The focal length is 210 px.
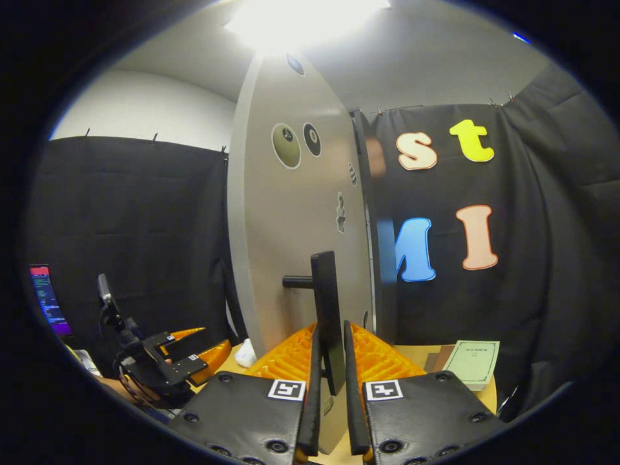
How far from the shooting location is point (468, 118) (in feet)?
2.16

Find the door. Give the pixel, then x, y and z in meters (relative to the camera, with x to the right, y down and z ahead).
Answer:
(298, 227), at (-0.009, -0.005, 0.160)

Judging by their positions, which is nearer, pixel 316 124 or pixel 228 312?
pixel 316 124

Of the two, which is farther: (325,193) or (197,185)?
(197,185)

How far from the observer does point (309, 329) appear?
0.414 feet

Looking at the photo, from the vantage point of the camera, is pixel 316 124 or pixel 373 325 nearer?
pixel 316 124

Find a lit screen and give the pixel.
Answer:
[45, 301]

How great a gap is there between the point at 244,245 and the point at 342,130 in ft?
1.03

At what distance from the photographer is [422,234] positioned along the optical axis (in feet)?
2.55

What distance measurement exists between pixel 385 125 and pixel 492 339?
1.33 metres

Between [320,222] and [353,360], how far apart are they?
0.466 feet

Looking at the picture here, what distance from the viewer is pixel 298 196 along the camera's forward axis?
16.6 cm

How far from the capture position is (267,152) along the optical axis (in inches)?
5.19

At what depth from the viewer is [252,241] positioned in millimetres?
115

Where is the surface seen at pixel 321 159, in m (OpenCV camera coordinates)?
(0.011, -0.092, 0.216)

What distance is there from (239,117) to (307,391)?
6.99 inches

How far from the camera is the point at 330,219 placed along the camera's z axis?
0.731 ft

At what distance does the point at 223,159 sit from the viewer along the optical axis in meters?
1.03

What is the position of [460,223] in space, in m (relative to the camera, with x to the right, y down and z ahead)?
(0.627, -0.050, 0.698)
